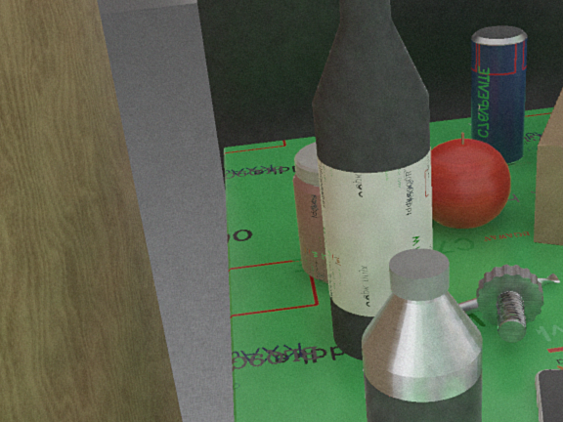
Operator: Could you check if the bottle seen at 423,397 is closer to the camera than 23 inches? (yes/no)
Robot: Yes
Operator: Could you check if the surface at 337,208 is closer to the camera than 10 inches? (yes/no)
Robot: No
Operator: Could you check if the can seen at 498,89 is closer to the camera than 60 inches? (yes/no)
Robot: Yes
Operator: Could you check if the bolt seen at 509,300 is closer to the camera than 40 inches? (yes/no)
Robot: Yes
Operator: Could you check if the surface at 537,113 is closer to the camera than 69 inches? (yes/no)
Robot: Yes
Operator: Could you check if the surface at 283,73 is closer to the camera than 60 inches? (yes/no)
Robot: Yes
